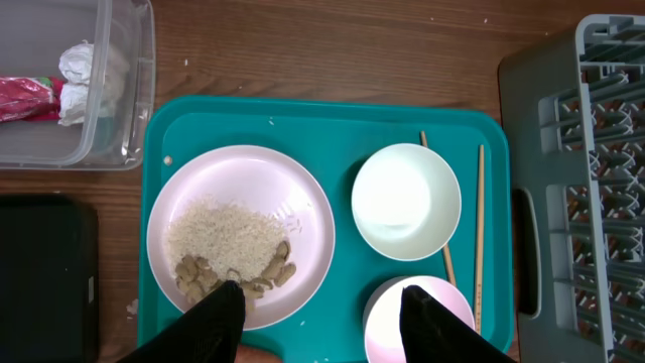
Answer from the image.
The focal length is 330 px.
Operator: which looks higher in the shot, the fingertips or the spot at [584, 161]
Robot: The spot at [584, 161]
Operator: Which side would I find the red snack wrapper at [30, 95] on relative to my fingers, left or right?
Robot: Left
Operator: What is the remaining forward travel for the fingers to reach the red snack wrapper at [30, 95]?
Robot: 23.5 centimeters
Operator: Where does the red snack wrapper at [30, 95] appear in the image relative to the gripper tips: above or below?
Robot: Above
